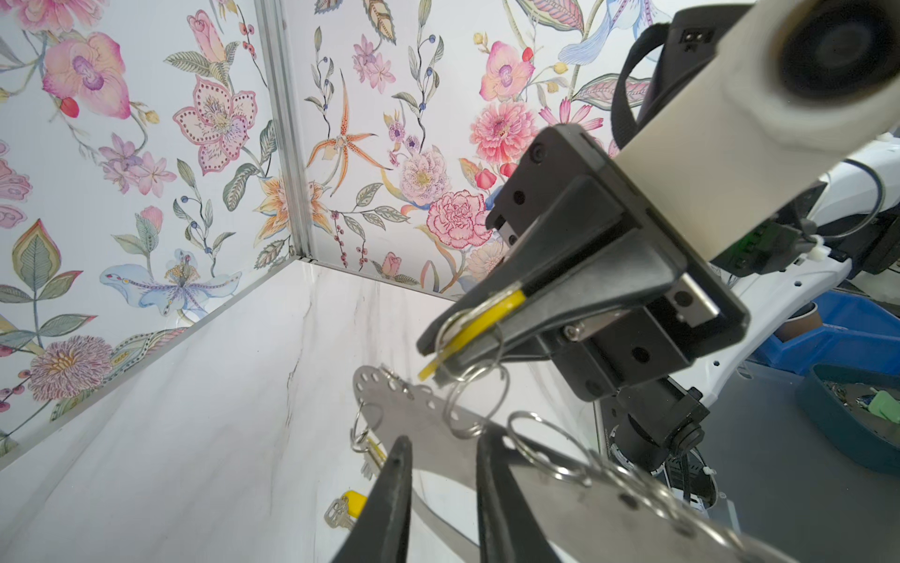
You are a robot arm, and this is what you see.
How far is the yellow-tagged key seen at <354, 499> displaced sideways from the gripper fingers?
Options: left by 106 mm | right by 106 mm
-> left by 106 mm
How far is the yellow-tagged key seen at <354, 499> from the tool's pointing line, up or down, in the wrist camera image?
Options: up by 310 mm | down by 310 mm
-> down by 310 mm
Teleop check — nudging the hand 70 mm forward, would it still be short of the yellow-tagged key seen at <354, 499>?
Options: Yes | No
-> Yes
